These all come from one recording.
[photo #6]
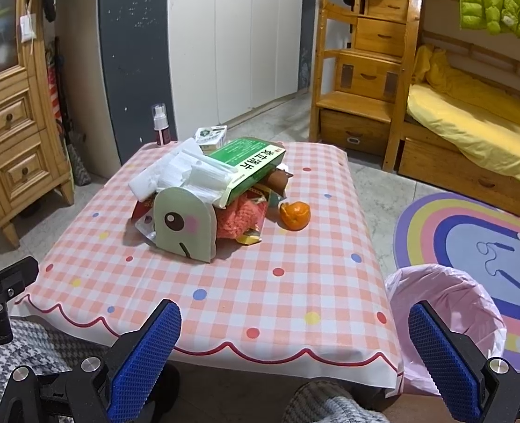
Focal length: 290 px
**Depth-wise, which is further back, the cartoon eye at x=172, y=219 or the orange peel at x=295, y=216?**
orange peel

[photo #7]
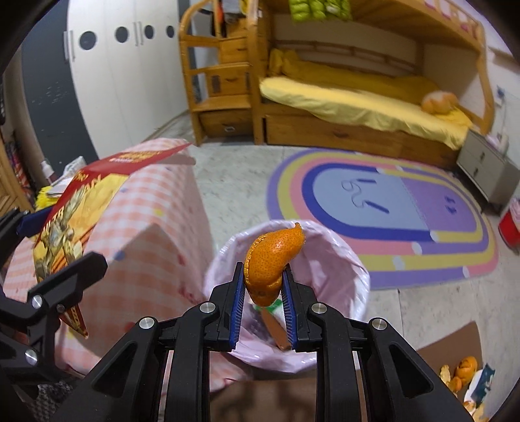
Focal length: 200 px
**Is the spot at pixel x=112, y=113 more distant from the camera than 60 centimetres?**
Yes.

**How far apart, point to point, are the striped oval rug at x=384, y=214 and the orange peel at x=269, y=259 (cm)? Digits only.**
85.0

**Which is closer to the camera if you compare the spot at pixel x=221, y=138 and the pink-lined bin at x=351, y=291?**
pink-lined bin at x=351, y=291

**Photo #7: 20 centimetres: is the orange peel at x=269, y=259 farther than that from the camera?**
No.

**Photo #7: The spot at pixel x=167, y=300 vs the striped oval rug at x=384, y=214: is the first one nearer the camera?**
Yes.

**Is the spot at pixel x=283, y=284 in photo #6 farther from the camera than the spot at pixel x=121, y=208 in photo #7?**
Yes.

